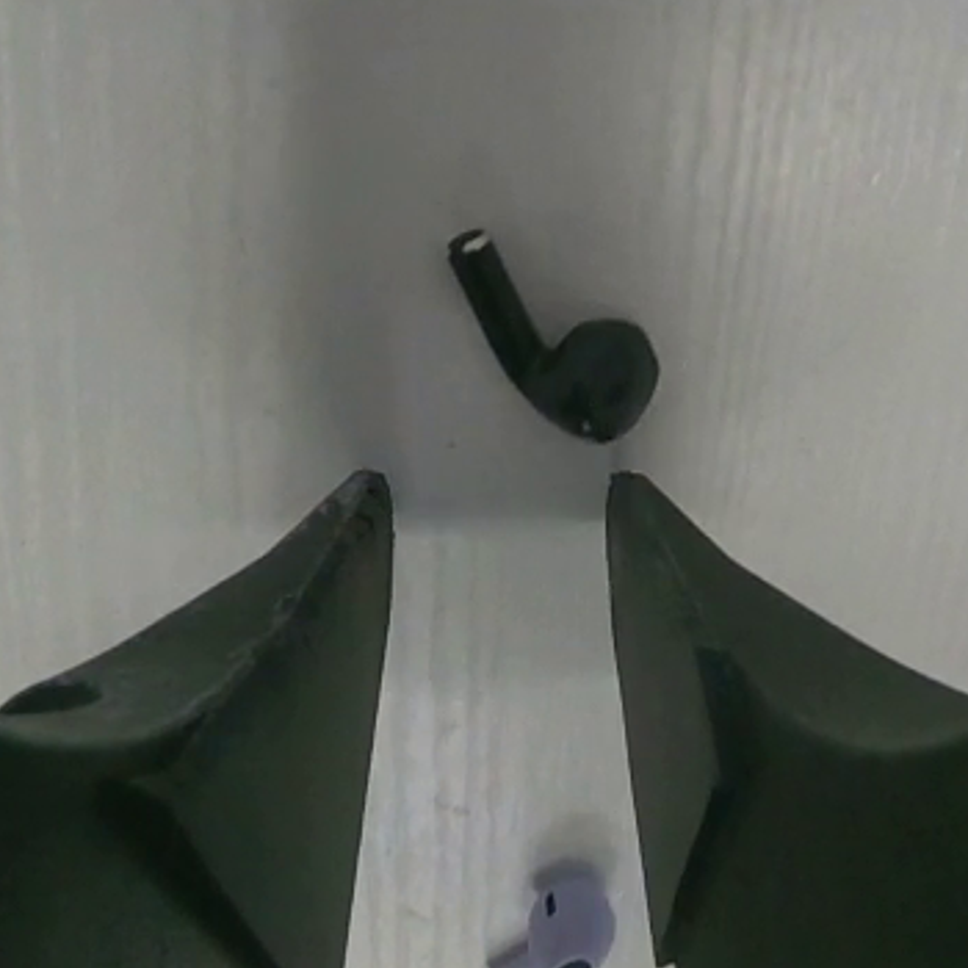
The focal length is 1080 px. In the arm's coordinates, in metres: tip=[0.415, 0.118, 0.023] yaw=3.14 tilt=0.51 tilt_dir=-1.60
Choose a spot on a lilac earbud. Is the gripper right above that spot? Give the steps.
Lilac earbud: pixel (565, 947)
Going straight down, the gripper lands at: (499, 484)
Offset right in the picture ≈ 0.011 m
Offset up in the picture ≈ -0.082 m
Picture right, in the arm's axes = (cos(yaw), sin(yaw)) = (cos(3.14), sin(3.14)) = (-1.000, 0.002)
Picture up, in the arm's axes = (-sin(yaw), cos(yaw)) = (-0.002, -1.000)
Move = offset right · picture right + offset up · picture up = 0.011 · (-1.000, 0.002) + (-0.082) · (-0.002, -1.000) = (-0.011, 0.082) m
New position = tip + move = (0.415, 0.118) + (-0.011, 0.082) = (0.404, 0.200) m
Length of the move = √((-0.011)² + 0.082²) = 0.083 m
Lined up (within 0.02 m)? 0.083 ≥ 0.02, so no
